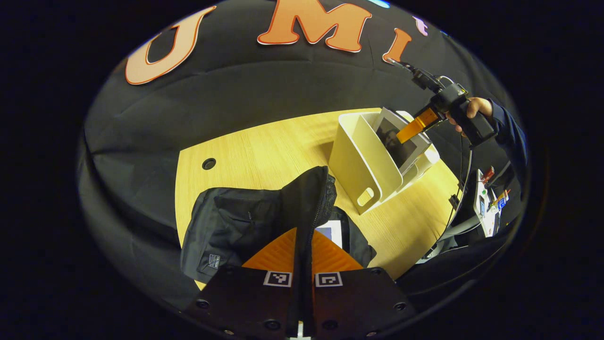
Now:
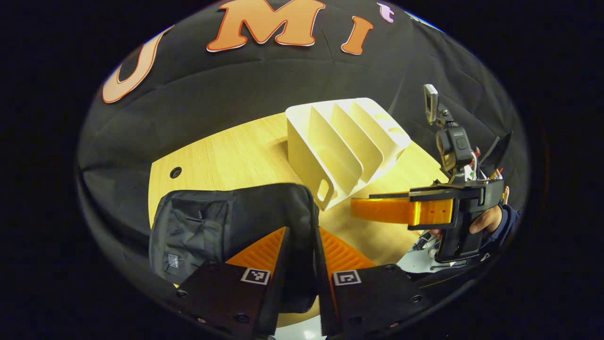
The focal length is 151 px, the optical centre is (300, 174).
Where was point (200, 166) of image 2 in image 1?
[236, 159]
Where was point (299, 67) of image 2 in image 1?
[343, 71]
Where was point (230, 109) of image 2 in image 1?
[272, 105]
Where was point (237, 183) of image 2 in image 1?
[278, 181]
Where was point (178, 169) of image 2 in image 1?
[212, 160]
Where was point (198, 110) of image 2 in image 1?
[238, 102]
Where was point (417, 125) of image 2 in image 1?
[440, 139]
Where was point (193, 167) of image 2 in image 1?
[229, 160]
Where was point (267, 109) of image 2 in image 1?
[306, 109]
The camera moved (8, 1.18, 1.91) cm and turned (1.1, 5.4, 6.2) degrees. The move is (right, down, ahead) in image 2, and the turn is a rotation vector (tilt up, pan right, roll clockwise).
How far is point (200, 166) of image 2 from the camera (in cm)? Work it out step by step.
Match in image 1: (236, 159)
Lens distortion: too large to triangulate
Depth by eye ≈ 44.3 cm
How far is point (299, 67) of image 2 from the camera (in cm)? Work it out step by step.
Match in image 1: (343, 71)
Lens distortion: too large to triangulate
Depth by eye ≈ 45.4 cm
